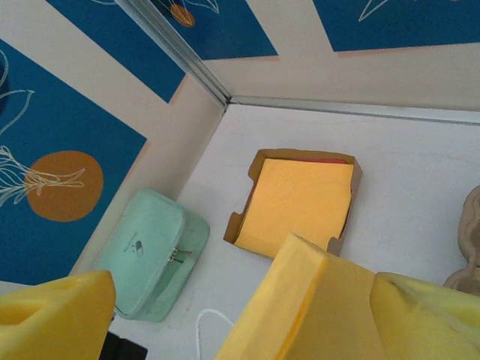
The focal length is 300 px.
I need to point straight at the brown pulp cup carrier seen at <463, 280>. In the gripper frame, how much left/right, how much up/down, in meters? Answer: right: 0.255 m, down: 0.181 m
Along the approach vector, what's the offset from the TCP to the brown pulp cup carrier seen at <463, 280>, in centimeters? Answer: 18.1 cm
